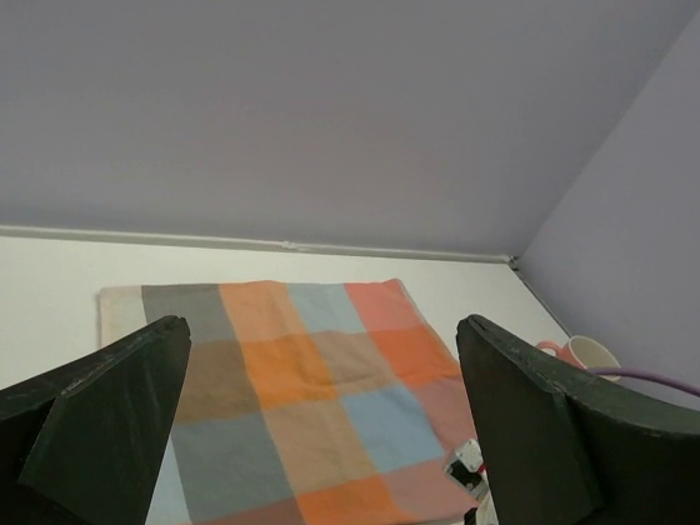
Who's closer to the camera, the spot at (558, 481) or the spot at (61, 224)?

The spot at (558, 481) is nearer.

Which is nearest the camera out of the spot at (124, 284) and the spot at (291, 150)?

The spot at (124, 284) is nearer.

quick q: the spot at (250, 366) under 300 millimeters from the cam?

No.

From where this photo was taken, how far away is the spot at (376, 9)?

Close to 628 millimeters.

What's the depth of the spot at (301, 496) in this frame?

Roughly 490 millimeters from the viewpoint.

How far do you reckon the spot at (376, 9) is from the spot at (61, 224)?

520 millimeters or so.

